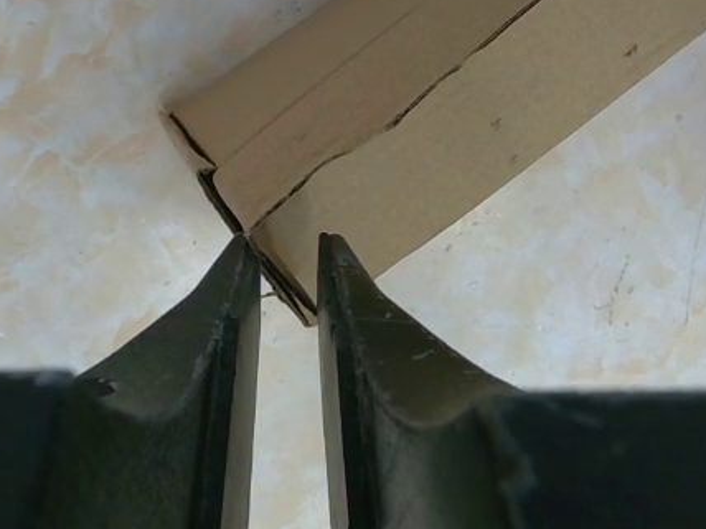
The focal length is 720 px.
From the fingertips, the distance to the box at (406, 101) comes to 4 cm.
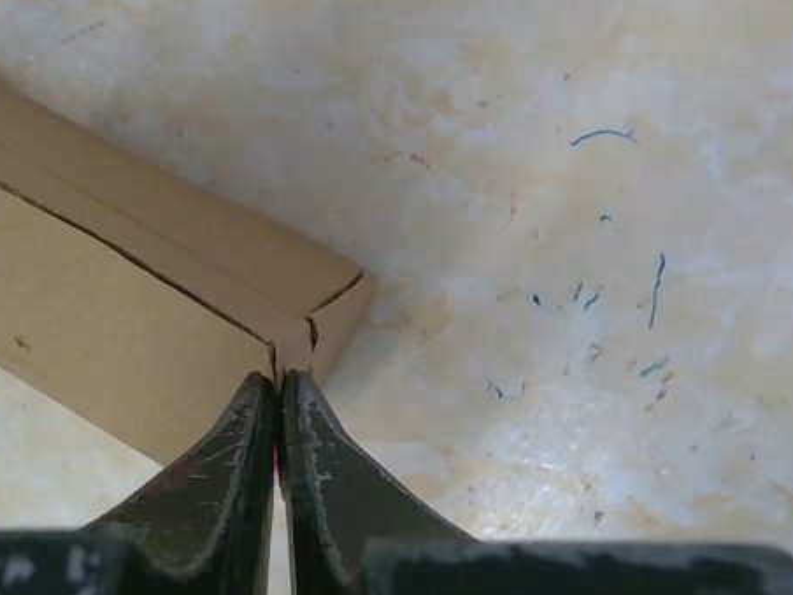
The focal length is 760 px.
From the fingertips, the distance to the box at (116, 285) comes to 6 cm.
